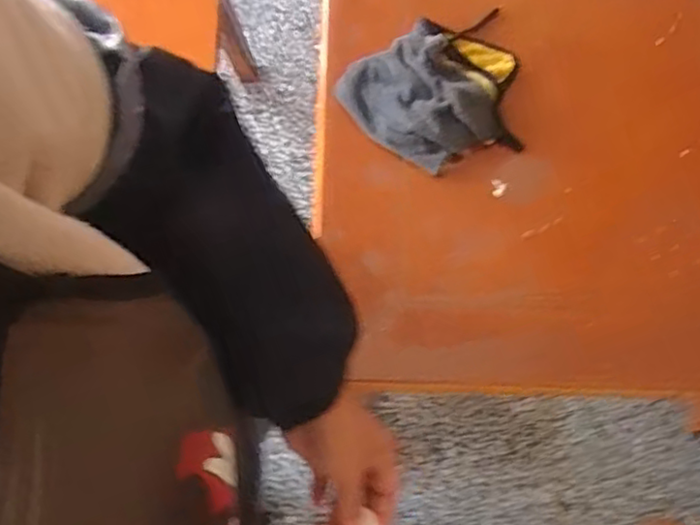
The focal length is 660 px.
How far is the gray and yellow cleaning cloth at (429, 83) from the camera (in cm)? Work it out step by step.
Edges: (335, 85), (511, 85)
Physical span ≈ 21.0 cm
Span in pixels = 511 - 335 = 176 px
Depth = focal length · physical span / span in pixels = 660 · 21.0 / 176 = 78.8 cm
